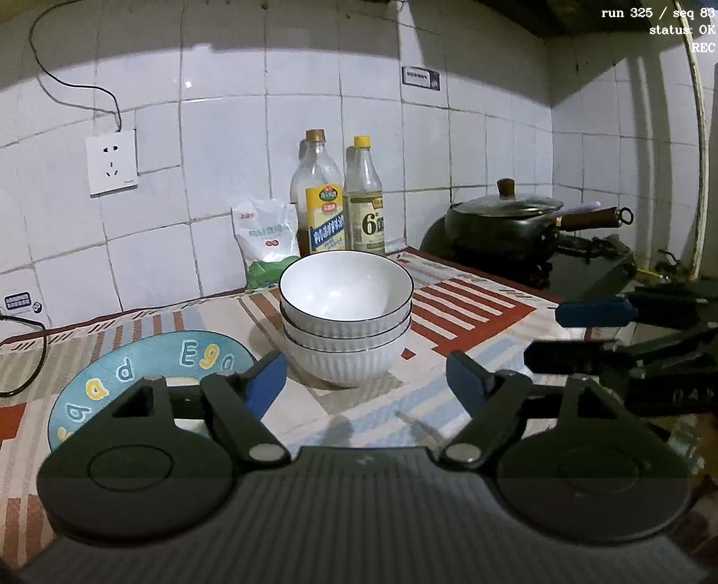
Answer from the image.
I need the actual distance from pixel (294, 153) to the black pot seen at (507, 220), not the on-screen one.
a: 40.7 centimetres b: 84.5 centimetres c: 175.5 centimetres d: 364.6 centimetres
a
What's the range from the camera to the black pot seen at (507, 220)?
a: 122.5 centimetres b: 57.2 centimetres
b
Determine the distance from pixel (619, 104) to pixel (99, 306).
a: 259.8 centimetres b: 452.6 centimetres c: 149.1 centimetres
c
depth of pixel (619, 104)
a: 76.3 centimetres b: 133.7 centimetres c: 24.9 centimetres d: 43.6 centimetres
a
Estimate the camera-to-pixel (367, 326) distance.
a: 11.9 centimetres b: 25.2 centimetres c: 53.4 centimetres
b
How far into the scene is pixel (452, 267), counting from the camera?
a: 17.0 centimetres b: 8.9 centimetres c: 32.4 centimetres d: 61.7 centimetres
d
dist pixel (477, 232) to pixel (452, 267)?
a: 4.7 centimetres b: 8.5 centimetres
b
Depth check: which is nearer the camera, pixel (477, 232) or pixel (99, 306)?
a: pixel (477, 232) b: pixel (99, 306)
b
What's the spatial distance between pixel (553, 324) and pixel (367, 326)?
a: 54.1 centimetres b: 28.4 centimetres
b
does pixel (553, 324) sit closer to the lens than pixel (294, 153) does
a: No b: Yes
b
